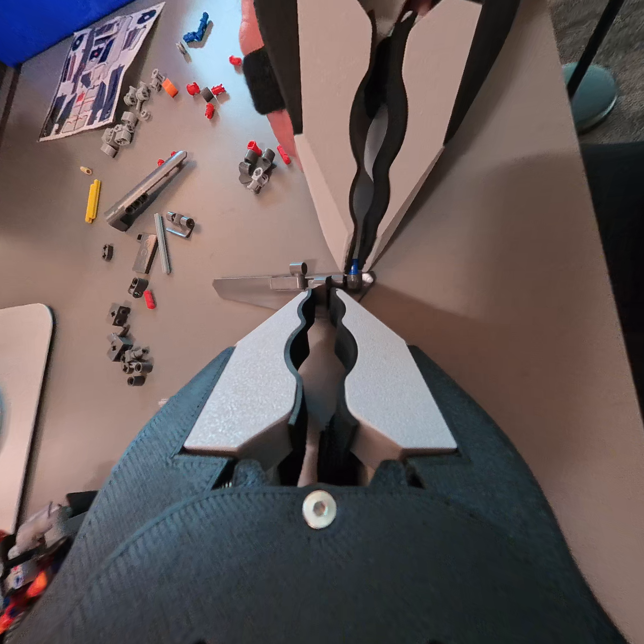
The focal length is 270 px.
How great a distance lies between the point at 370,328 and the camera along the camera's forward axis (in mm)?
104

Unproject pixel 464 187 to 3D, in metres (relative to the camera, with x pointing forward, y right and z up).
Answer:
(0.141, 0.075, 0.070)

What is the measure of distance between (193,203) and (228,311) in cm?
9.8

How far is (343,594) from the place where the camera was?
0.131 ft

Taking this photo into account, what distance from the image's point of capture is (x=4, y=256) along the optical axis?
301 millimetres

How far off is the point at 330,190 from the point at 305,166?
14mm

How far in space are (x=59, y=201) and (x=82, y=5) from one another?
239 mm

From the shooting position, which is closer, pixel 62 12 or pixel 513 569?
pixel 513 569

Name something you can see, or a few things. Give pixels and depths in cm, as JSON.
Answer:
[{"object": "table", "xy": [488, 348], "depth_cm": 12.4}, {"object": "yellow bar", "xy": [92, 201], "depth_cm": 25.1}, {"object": "sticker sheet", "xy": [97, 69], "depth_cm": 29.2}]

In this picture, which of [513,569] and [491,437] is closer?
[513,569]

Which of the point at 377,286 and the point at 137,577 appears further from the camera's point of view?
the point at 377,286

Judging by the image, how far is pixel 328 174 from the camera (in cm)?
11.1

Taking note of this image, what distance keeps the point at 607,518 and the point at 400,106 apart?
0.176m

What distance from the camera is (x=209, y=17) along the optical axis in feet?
0.813

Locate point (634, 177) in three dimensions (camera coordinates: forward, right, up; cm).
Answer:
(25.7, 29.7, 13.7)

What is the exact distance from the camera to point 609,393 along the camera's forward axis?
107mm

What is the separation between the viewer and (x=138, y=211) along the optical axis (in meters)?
0.232

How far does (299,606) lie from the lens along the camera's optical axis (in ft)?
0.128
